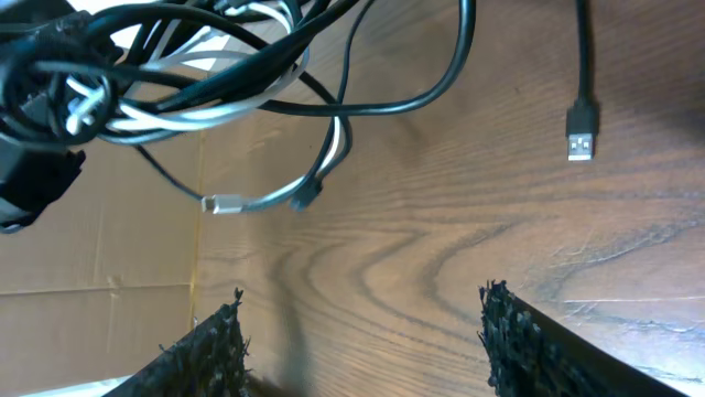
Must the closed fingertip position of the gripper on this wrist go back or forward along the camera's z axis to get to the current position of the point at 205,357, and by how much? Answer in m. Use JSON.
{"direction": "back", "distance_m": 0.017}

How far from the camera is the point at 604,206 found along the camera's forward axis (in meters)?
0.194

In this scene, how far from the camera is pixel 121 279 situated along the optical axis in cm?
83.2

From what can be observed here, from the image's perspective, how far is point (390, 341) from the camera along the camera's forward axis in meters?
0.322

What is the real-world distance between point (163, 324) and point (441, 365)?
82.0cm

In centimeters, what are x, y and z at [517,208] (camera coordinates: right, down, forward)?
(11.1, 0.8, 23.5)

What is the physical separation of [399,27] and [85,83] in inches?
11.18

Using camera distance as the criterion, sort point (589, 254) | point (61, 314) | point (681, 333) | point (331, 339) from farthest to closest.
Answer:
point (61, 314), point (331, 339), point (589, 254), point (681, 333)

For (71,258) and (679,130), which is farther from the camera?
(71,258)

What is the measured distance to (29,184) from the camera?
17.1 centimetres

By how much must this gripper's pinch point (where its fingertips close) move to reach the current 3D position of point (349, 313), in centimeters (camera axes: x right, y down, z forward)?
(0.1, 8.8, 28.1)

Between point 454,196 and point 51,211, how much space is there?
0.878 meters

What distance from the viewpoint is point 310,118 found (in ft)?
1.587

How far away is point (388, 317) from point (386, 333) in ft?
0.052

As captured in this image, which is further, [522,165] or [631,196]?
[522,165]

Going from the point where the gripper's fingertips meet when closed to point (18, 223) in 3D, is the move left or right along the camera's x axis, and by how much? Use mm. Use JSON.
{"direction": "left", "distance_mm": 162}

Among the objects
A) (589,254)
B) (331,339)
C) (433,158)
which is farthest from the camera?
(331,339)

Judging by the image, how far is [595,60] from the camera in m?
0.203

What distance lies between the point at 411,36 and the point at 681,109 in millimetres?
219

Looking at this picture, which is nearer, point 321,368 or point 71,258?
point 321,368

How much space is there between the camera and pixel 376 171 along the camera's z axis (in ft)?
1.178

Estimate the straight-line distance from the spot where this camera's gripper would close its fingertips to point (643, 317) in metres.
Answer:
0.170

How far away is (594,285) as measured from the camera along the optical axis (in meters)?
0.194

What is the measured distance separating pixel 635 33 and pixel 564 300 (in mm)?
151

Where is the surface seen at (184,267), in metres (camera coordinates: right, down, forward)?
(-0.423, 0.181, 0.914)

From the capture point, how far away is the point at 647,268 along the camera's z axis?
176mm

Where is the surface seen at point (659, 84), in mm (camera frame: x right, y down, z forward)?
(156, -57, 179)
